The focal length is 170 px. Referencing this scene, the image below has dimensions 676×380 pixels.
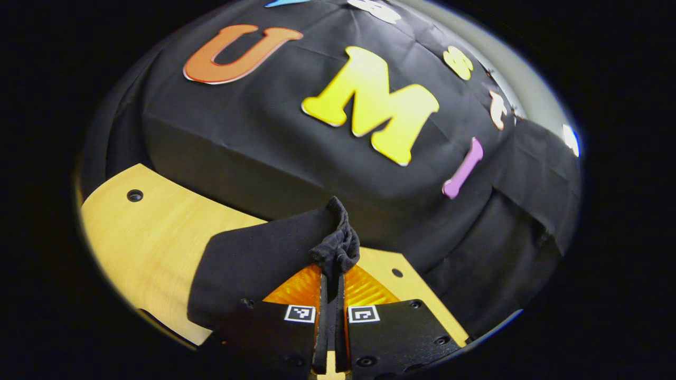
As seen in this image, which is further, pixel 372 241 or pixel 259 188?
pixel 372 241

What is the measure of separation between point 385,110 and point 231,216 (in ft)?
1.82

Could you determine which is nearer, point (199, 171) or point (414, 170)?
point (199, 171)

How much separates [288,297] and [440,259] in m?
1.03

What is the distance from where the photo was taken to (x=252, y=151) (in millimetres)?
364

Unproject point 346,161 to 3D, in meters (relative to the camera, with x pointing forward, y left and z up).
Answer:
(0.437, -0.023, 0.096)

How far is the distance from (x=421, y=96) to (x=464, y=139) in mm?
298

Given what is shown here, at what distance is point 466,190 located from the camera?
63.6 cm

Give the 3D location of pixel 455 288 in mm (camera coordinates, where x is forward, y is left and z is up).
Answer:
(621, -658, -607)

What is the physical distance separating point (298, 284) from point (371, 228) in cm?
51.2

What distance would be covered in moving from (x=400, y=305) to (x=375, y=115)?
46.3 centimetres

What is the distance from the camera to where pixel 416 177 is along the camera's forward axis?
0.53 m

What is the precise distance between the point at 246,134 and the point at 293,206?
0.26 meters

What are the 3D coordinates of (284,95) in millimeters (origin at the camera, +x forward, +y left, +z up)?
(332, 128, 269)

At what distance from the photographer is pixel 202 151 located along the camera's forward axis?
0.32 metres

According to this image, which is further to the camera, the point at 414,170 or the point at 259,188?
the point at 414,170

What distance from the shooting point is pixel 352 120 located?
402 mm

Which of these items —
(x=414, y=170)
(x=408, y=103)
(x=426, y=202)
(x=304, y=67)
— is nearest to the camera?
(x=304, y=67)

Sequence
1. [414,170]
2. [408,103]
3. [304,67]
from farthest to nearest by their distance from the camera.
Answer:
[414,170], [408,103], [304,67]

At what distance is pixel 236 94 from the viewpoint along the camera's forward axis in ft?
0.96

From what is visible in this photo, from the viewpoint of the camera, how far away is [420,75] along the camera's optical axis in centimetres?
36.7

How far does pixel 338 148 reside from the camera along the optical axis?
1.376ft

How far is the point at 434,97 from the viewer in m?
0.41
